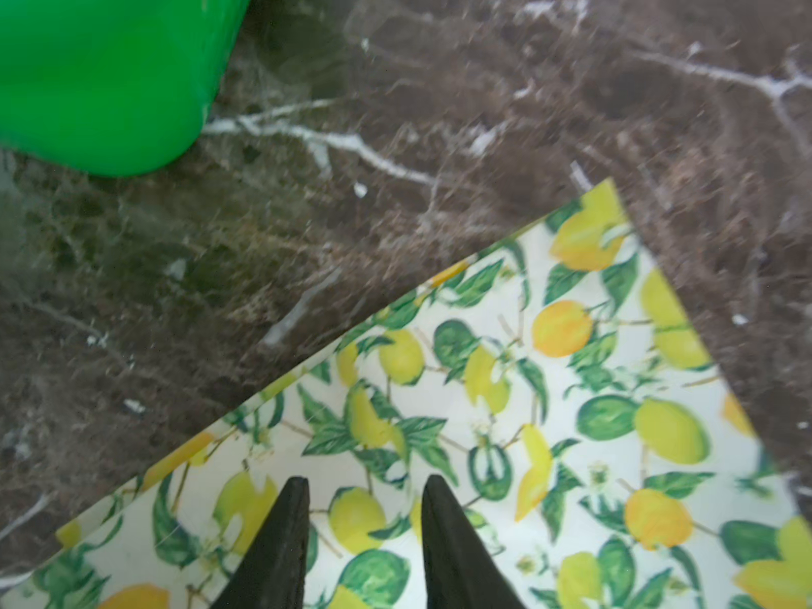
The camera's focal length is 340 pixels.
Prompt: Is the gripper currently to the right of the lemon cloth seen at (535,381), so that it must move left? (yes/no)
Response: no

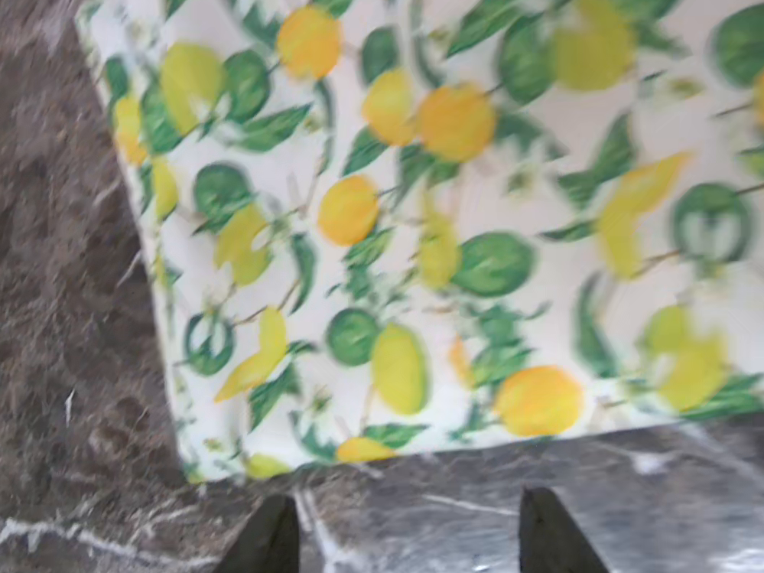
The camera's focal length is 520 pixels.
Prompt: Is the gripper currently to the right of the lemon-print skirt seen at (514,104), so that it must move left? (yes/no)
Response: no

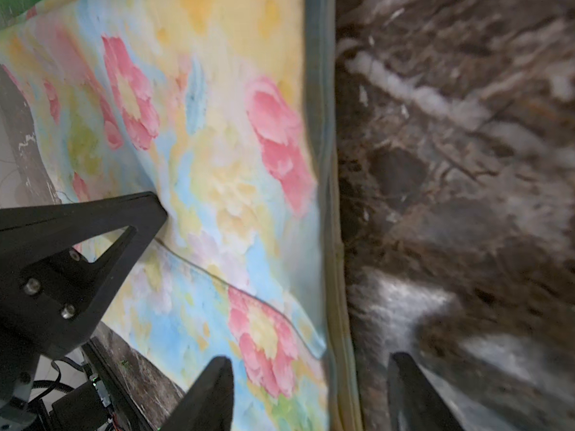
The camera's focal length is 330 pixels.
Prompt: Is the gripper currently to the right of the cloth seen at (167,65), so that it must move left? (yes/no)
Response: yes

